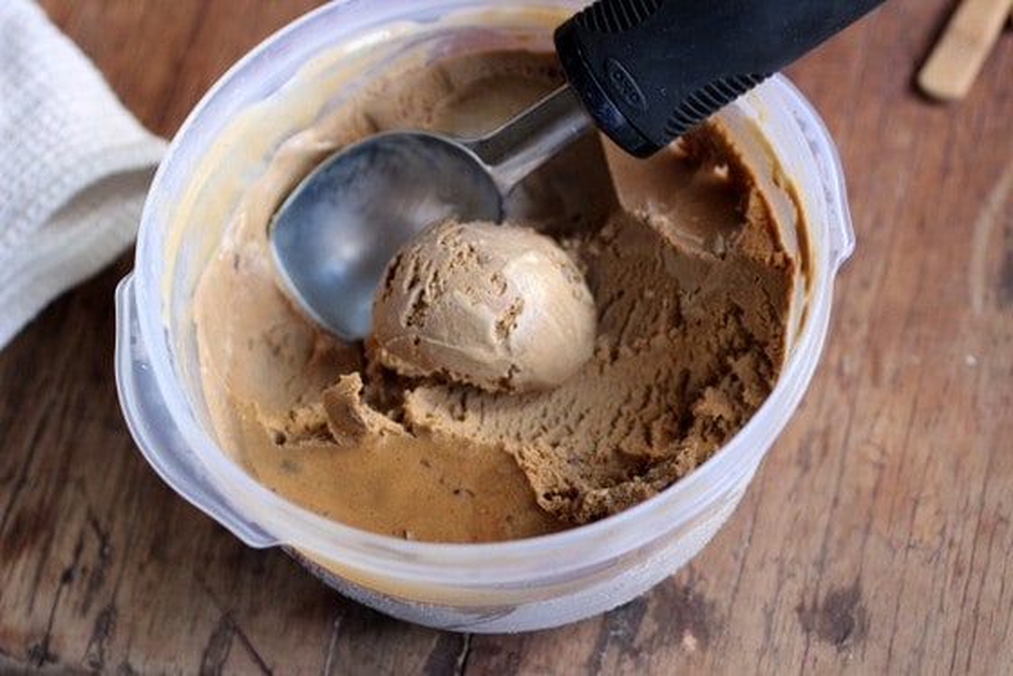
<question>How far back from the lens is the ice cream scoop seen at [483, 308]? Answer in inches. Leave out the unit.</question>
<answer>19.0</answer>
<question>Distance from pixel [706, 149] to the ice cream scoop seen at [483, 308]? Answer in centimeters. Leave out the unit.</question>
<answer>7.0</answer>
